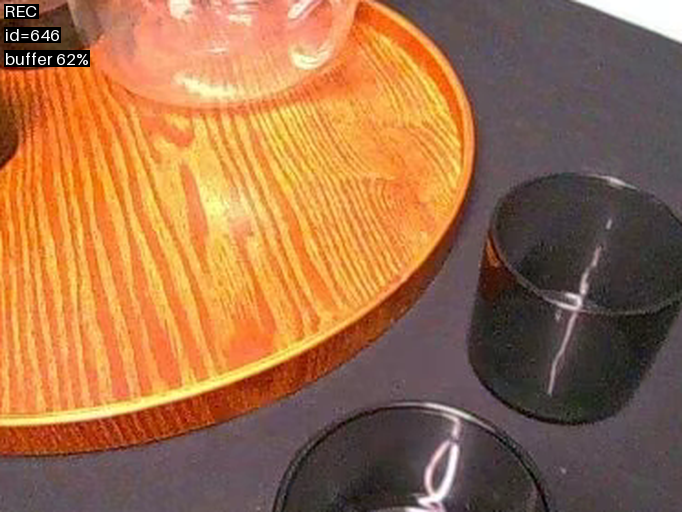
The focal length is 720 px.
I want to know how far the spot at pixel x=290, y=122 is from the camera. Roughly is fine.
36 cm
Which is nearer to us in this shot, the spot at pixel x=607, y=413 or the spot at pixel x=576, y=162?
The spot at pixel x=607, y=413
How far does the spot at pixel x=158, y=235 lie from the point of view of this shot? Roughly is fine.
31 cm
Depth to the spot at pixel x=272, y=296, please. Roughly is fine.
28 cm
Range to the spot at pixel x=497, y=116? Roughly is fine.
37 cm
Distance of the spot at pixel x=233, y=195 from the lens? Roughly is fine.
32 cm
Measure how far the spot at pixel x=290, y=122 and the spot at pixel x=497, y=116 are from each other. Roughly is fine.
10 cm
